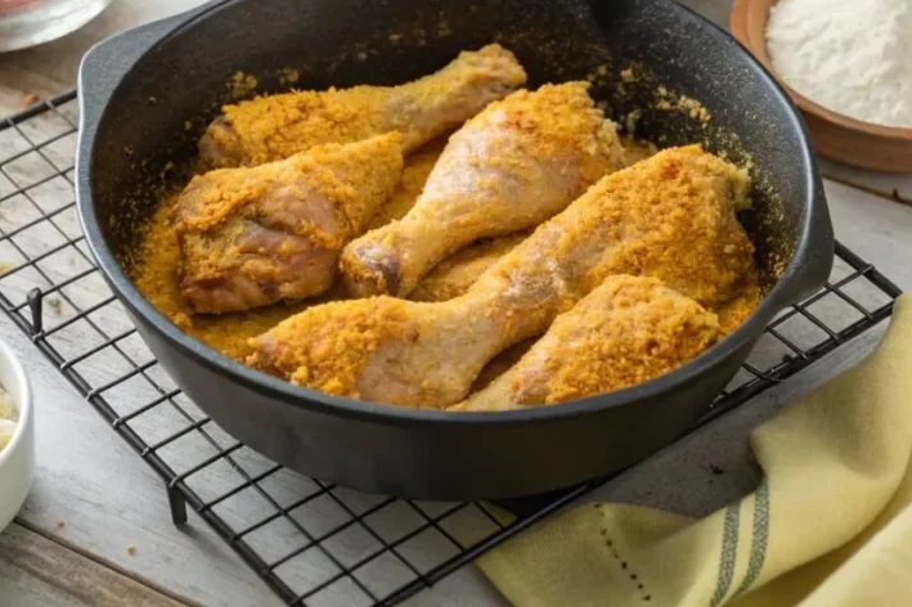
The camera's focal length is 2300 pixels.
How long is the fried chicken drumstick at pixel 529,284 in reality? Roughly is fine. Use a full sentence.
Physically, the fried chicken drumstick at pixel 529,284 is about 16 cm in length.
what is distance of the fried chicken drumstick at pixel 529,284 to the camera
Roughly is fine. Use a full sentence.
From the lens, the fried chicken drumstick at pixel 529,284 is about 74 cm away.
Calculate the distance from the fried chicken drumstick at pixel 529,284 to the cast iron skillet at pixel 408,46. Roughly is fine. Use a full sentence.
The fried chicken drumstick at pixel 529,284 and the cast iron skillet at pixel 408,46 are 14 cm apart.
